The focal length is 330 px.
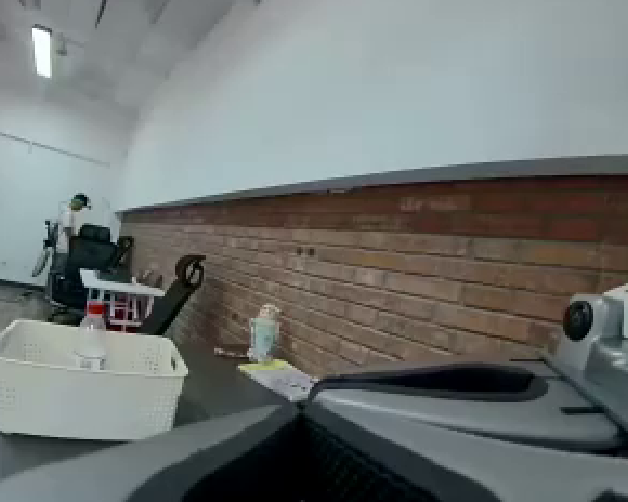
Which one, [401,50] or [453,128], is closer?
[453,128]

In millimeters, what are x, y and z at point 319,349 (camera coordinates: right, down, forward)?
(20, 341, 1110)

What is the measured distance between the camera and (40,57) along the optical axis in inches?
103.68

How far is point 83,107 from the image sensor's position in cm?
412.7

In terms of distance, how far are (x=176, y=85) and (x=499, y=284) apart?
3465mm

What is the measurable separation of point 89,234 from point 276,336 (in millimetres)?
3035

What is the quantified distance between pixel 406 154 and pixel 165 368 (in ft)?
2.630

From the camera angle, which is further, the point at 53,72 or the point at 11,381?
the point at 53,72

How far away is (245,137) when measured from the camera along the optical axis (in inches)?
59.90

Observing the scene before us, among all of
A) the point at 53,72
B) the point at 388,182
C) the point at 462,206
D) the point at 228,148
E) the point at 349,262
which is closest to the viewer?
the point at 462,206

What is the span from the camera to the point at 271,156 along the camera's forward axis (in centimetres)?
130.8

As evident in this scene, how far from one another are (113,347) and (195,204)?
1.670 m

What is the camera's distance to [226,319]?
161.9 centimetres

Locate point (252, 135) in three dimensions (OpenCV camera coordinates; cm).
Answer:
(-28.9, -55.1, 148.2)

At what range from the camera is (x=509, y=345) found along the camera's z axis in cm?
67.9

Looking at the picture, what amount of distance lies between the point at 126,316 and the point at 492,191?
8.136 ft

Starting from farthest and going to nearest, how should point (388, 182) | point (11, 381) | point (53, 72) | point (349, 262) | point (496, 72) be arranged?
point (53, 72) → point (349, 262) → point (388, 182) → point (496, 72) → point (11, 381)

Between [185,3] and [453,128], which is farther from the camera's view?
[185,3]

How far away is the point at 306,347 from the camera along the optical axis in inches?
45.70

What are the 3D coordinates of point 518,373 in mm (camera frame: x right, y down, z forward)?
(90, 54, 128)

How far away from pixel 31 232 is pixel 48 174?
905mm

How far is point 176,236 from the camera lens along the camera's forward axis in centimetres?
242.3

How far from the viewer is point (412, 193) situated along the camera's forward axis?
95.0 centimetres
